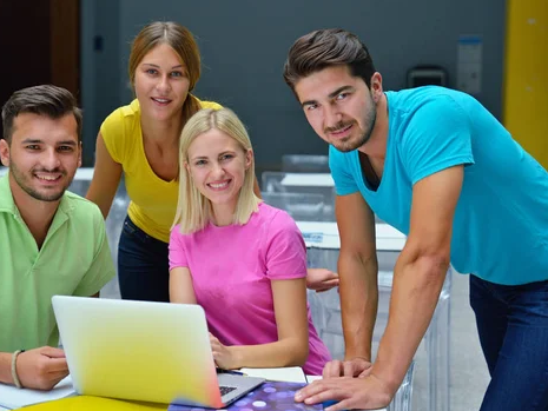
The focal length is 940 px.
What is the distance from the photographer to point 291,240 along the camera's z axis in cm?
241

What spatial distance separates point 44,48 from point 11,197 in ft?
41.3

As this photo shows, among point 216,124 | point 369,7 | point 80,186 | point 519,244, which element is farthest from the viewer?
point 369,7

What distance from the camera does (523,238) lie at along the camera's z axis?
207 centimetres

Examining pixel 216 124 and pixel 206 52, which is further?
pixel 206 52

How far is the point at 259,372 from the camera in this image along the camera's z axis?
204cm

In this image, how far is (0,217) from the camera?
221 cm

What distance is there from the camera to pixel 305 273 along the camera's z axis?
2419 mm

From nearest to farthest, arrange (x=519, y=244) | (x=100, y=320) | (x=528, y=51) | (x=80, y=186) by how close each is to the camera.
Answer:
(x=100, y=320), (x=519, y=244), (x=80, y=186), (x=528, y=51)

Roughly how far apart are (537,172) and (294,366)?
71 cm

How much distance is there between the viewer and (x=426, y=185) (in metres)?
1.85

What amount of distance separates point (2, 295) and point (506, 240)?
1160mm

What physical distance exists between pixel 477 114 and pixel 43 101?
1.01m

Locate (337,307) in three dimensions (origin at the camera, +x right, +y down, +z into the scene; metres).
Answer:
(0.29, 0.47, 4.29)

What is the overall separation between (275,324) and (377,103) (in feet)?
2.38

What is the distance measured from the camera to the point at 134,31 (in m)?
13.0

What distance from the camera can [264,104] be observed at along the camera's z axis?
13.7m

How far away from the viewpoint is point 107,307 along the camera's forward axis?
1729mm

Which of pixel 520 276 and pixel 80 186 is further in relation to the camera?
pixel 80 186

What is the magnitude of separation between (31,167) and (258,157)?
462 inches

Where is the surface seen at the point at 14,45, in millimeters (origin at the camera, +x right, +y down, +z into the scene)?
(-3957, -2447, 14231)

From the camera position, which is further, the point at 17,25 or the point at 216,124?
the point at 17,25

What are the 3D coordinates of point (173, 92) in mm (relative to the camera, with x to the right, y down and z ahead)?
(-304, -343, 2837)
